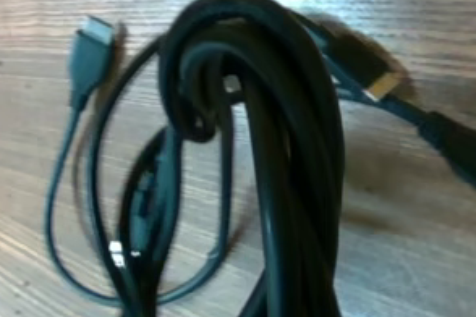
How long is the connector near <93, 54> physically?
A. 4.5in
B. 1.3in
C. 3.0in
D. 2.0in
D. 2.0in
